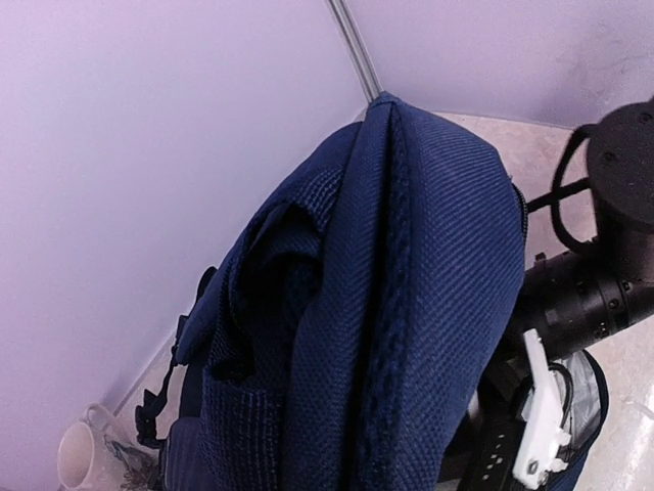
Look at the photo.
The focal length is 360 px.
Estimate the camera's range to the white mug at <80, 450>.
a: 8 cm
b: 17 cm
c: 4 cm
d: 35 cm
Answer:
d: 35 cm
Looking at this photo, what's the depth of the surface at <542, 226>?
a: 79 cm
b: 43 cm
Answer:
b: 43 cm
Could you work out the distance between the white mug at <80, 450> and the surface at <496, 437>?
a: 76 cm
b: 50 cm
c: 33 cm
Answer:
b: 50 cm
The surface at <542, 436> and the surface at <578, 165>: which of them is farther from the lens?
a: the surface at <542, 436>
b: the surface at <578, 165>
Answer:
b: the surface at <578, 165>
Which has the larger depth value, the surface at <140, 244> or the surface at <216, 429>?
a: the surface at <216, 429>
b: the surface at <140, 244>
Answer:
b: the surface at <140, 244>
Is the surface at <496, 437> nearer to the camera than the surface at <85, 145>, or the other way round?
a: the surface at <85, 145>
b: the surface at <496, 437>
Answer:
b: the surface at <496, 437>
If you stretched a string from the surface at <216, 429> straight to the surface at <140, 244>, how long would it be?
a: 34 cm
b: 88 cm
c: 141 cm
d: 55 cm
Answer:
d: 55 cm
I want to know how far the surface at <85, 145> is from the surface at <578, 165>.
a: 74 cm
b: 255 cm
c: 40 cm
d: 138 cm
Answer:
a: 74 cm
